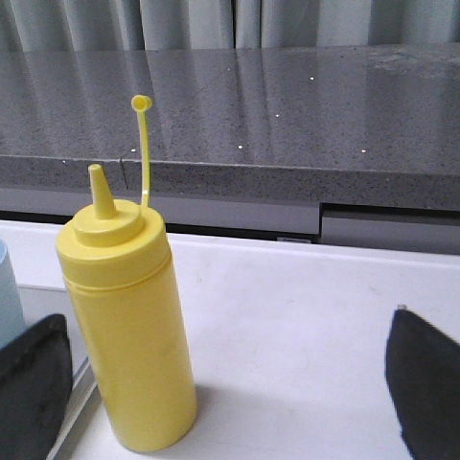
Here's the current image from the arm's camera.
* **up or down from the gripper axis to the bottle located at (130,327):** Down.
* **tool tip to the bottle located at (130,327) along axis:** 131 mm.
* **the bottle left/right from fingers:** 59 mm to the left.
